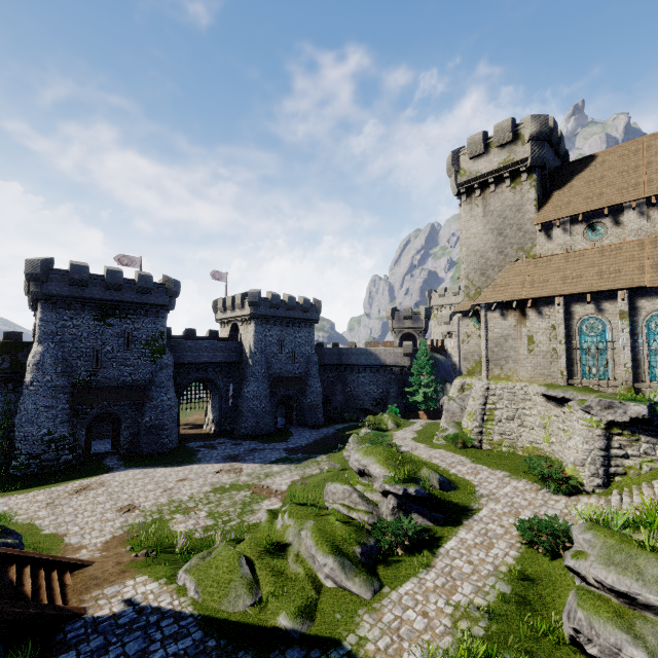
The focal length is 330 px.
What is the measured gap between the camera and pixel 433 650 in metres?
7.86

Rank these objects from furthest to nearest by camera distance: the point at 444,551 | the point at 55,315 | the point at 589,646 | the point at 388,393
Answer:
1. the point at 388,393
2. the point at 55,315
3. the point at 444,551
4. the point at 589,646

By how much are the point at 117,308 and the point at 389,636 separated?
32.4 metres

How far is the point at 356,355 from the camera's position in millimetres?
50500

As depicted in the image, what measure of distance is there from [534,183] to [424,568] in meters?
27.1

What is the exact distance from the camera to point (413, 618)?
28.8 ft

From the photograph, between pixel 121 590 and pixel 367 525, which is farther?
pixel 367 525

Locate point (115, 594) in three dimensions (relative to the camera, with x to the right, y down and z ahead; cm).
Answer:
(-637, 794, 983)

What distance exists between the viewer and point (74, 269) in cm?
2789

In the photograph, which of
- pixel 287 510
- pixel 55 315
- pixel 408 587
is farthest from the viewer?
pixel 55 315

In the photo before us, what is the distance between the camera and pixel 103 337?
29891 millimetres

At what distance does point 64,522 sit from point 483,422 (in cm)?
2596

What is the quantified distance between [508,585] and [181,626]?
9.25m

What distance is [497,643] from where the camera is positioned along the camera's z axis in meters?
8.05

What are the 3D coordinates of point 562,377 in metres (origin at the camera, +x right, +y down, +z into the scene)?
(14.51, 3.03, 20.41)

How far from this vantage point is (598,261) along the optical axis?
2039 centimetres

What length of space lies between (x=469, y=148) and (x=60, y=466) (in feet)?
141

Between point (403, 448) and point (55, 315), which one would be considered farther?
point (55, 315)

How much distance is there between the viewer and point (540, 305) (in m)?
21.9

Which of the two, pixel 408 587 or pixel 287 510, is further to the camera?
pixel 287 510

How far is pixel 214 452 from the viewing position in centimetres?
3131

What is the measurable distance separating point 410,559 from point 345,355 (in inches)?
1579

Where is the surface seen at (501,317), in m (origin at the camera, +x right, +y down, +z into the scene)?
(12.38, -0.85, 23.66)
